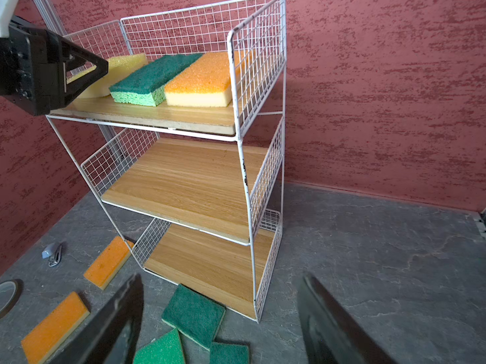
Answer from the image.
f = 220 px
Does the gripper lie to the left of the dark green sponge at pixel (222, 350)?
Yes

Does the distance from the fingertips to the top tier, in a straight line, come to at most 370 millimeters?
Yes

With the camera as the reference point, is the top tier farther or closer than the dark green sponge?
closer

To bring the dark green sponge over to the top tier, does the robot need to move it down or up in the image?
up

